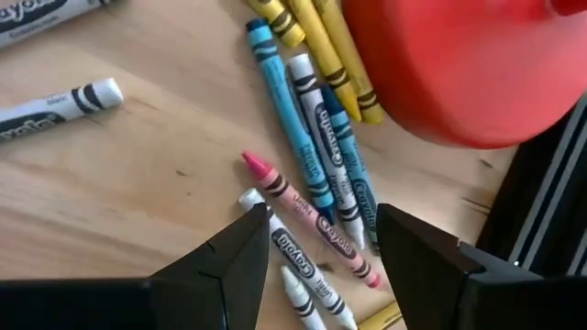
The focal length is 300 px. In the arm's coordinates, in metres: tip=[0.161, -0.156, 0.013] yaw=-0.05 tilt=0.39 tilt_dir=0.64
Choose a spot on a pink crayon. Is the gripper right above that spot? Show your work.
Pink crayon: at (307, 215)
Spot straight below the gripper: (307, 200)
Error right in the image ≈ 0.000 m
Error up in the image ≈ -0.007 m
Image right, in the arm's axes = (cos(yaw), sin(yaw)) = (cos(-0.05), sin(-0.05)) = (0.999, -0.050)
Image up, in the arm's axes = (-sin(yaw), cos(yaw)) = (0.050, 0.999)
Move = error right * image right + error up * image up = 0.000 * (0.999, -0.050) + (-0.007) * (0.050, 0.999) = (0.000, -0.007) m
Goal = tip + move = (0.161, -0.156) + (0.000, -0.007) = (0.161, -0.163) m
Length of the move = sqrt(0.000^2 + (-0.007)^2) = 0.007 m
Lined up (within 0.02 m)? 0.007 < 0.02, so yes
